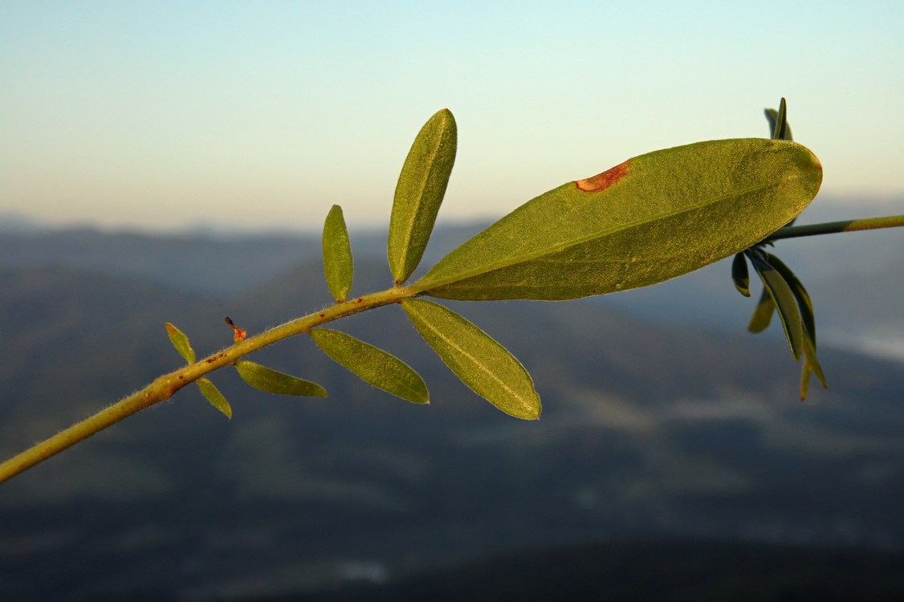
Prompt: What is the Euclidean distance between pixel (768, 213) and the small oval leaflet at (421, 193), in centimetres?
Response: Somewhere around 2.8 centimetres.

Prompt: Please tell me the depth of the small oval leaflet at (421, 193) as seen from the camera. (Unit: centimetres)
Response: About 8.7 centimetres from the camera.

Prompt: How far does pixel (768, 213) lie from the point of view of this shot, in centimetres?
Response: I'd estimate 7.8 centimetres.

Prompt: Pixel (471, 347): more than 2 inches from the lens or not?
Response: yep

